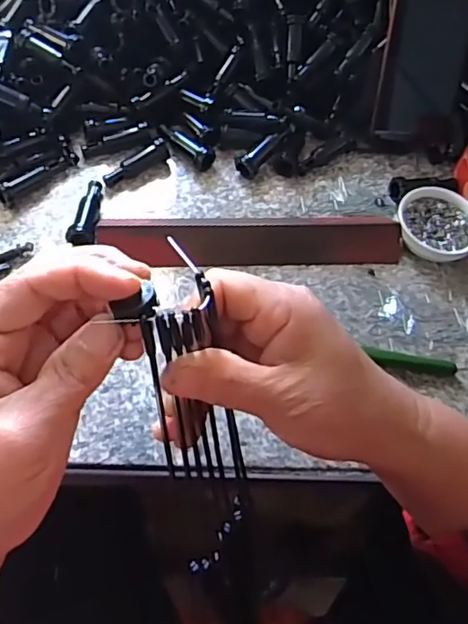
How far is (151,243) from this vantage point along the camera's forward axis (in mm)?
484

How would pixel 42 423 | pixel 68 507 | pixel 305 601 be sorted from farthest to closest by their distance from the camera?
pixel 305 601 > pixel 68 507 > pixel 42 423

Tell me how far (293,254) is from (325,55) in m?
0.216

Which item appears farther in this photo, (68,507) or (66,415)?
(68,507)

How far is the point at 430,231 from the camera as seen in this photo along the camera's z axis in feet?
1.693

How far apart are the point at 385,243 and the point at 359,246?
0.078 feet

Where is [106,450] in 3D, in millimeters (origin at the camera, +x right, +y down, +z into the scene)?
(-89, 92, 423)

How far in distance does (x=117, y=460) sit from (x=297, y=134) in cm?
33.8

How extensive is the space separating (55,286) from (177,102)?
39.1cm

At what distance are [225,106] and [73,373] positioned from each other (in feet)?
1.374

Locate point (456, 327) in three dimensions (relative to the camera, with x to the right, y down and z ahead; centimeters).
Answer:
(18.6, 0.9, 48.8)

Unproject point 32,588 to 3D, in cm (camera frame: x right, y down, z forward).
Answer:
(-17.0, 22.6, 53.0)

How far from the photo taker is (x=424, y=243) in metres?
0.502

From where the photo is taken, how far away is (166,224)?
1.608 feet

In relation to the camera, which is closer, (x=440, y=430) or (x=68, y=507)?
(x=440, y=430)

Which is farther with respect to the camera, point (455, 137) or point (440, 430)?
point (455, 137)

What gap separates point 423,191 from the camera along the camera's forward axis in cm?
52.2

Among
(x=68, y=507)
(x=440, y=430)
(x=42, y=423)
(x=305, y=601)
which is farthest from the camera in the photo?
(x=305, y=601)

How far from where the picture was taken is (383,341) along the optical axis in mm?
480

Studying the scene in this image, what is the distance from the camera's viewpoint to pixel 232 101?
22.38 inches

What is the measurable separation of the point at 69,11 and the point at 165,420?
0.456 meters

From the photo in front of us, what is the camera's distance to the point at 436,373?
468mm

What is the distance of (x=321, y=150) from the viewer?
551 mm
